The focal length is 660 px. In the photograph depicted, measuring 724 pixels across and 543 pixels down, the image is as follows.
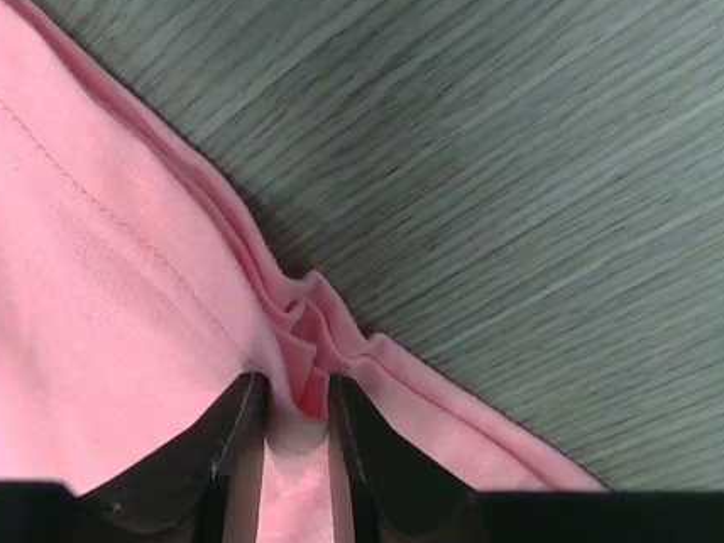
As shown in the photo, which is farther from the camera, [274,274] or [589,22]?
[274,274]

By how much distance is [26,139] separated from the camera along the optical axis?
0.132 m

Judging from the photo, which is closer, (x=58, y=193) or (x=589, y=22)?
(x=589, y=22)

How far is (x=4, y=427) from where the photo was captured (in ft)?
0.535

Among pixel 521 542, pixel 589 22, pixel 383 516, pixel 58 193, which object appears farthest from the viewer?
pixel 58 193

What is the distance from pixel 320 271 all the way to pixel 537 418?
57 millimetres

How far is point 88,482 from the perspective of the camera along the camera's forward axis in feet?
0.549

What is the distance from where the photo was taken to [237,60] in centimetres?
12.7

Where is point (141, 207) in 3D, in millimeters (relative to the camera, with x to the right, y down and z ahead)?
(-46, -13, 135)

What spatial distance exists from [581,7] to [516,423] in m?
0.085

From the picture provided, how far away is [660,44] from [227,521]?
0.101 meters

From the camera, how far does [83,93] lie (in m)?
0.128

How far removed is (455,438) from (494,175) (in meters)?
0.060

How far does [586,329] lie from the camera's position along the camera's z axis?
13.7 centimetres

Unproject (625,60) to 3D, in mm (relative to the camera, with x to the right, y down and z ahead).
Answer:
(44, -35, 117)

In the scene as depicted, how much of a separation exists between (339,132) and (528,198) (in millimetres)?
38

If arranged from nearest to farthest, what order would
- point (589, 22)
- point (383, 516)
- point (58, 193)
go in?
point (383, 516), point (589, 22), point (58, 193)

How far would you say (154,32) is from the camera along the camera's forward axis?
0.420 ft

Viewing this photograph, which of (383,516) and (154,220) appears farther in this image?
(154,220)

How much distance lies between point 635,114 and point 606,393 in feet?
0.187

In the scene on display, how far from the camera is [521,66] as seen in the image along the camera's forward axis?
120 mm

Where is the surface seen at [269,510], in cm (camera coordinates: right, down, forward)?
(-2.3, 6.0, 16.2)

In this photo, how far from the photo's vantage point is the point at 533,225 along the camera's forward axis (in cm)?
13.0
